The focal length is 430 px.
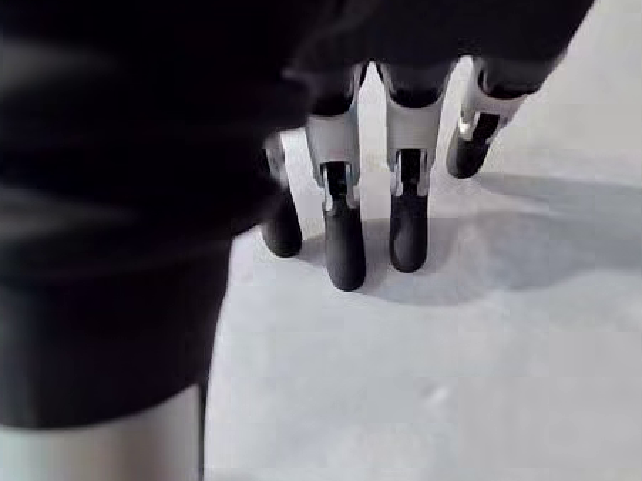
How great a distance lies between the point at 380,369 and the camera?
157 mm

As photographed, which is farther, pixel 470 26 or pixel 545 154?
pixel 545 154

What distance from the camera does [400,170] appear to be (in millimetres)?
140

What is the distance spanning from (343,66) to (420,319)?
4.16 inches

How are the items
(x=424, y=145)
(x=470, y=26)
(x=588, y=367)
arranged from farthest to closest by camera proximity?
(x=588, y=367) > (x=424, y=145) > (x=470, y=26)

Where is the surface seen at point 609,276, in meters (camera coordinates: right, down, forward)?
(0.117, 0.014, 0.165)

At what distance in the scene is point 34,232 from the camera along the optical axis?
0.046 m

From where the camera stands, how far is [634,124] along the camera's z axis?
0.168 m

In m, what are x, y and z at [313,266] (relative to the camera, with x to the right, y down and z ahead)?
(-0.003, 0.010, 0.159)

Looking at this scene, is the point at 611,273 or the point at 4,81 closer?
the point at 4,81

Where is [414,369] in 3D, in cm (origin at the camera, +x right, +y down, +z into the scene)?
(3.6, 4.9, 15.8)

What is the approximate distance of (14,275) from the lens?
4.8 centimetres

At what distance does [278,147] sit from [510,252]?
0.096 m

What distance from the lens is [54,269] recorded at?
0.156ft

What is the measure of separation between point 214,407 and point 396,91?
0.395ft

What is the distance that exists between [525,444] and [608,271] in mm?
77

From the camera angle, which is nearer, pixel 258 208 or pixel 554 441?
pixel 258 208

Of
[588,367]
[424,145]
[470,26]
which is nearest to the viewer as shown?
[470,26]

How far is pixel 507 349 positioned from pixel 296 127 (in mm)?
138

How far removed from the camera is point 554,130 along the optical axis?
0.167 meters

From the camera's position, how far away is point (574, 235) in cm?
16.4

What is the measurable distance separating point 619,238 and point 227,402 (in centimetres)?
16.5

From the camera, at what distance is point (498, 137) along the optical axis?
166 mm
